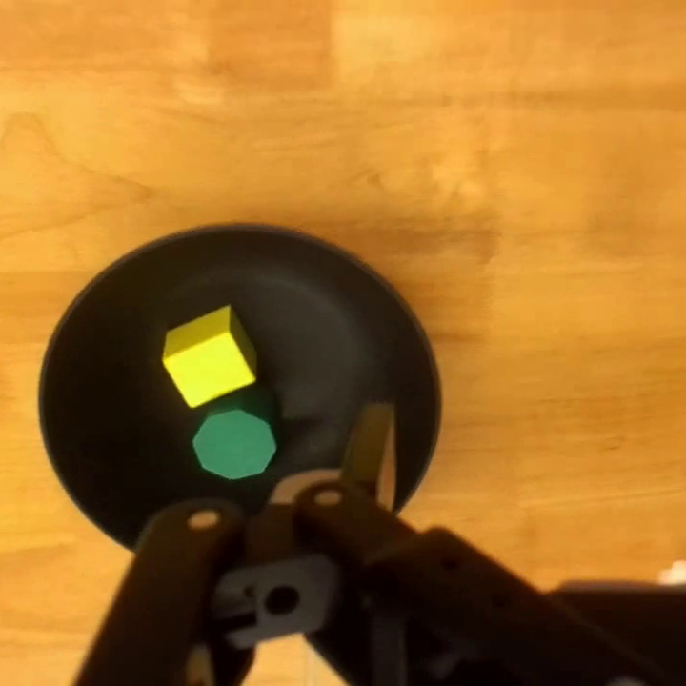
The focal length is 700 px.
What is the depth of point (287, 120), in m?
0.326
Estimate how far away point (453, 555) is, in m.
0.093
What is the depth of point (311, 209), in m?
0.343
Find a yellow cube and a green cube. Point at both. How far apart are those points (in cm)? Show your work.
Yellow cube: pixel (214, 366), depth ≈ 32.2 cm
Green cube: pixel (234, 445), depth ≈ 34.4 cm
Difference in the image plane ≈ 4.0 cm
Depth difference = 34.4 − 32.2 = 2.2 cm
Distance = √(difference in the image plane² + depth difference²) = √(4.0² + 2.2²) = 4.6 cm
